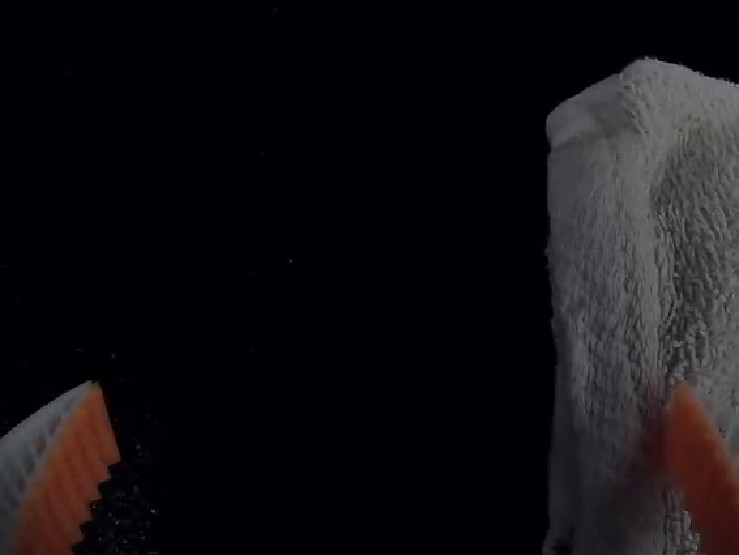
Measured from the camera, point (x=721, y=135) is 12.4 centimeters away.
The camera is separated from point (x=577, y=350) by 12.3 centimeters.
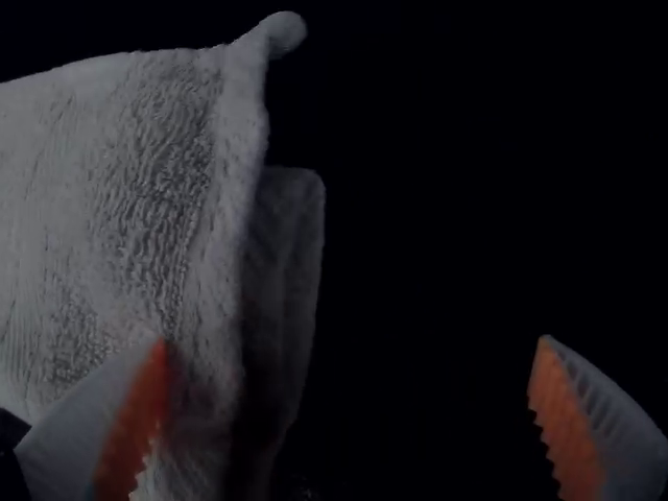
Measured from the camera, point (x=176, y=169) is 13.1 centimeters away.
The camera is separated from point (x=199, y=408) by 12.0 centimeters.
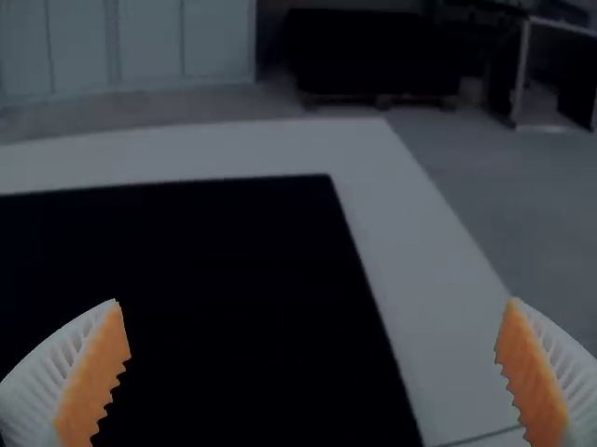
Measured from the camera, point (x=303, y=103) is 307.9 centimeters away.
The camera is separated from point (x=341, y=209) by 75.7 centimeters.
